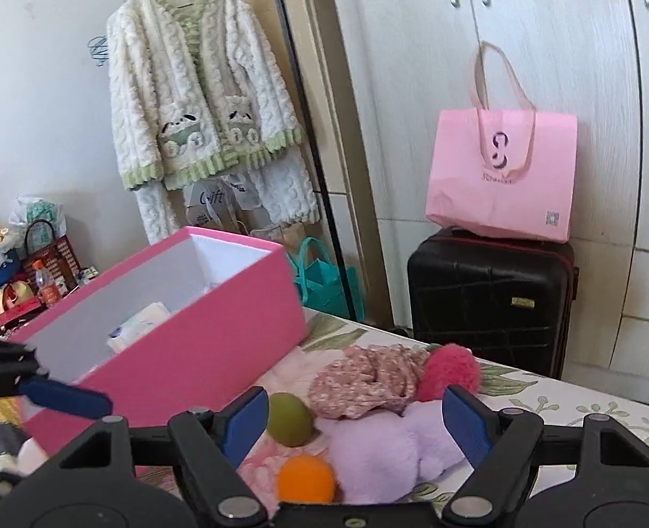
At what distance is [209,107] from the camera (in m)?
1.046

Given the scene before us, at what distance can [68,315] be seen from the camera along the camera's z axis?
399 millimetres

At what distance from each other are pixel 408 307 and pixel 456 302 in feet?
1.357

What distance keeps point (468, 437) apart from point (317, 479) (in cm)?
15.7

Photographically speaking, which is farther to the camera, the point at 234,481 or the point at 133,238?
the point at 133,238

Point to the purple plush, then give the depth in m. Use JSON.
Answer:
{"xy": [379, 448], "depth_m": 0.233}

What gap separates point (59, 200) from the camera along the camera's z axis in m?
1.307

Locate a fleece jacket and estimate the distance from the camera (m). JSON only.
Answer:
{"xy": [195, 89], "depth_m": 0.992}

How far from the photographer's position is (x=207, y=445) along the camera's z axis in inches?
3.03

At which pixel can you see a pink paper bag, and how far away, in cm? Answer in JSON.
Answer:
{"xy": [501, 174], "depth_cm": 72.1}

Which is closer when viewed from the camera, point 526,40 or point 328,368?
point 328,368

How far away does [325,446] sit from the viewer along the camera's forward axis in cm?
28.5

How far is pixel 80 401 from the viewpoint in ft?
0.603

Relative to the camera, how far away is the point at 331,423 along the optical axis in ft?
0.904

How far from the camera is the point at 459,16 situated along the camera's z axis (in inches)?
28.13

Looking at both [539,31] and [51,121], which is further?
[51,121]

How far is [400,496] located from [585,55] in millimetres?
842

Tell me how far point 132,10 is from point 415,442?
1.195m

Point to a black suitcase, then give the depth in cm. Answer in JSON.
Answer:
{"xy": [490, 300], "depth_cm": 74.2}

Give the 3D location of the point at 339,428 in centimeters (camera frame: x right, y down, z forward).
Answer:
(1.0, 11.7, 26.3)

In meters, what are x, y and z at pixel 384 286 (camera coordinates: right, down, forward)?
(0.209, 0.076, 1.358)
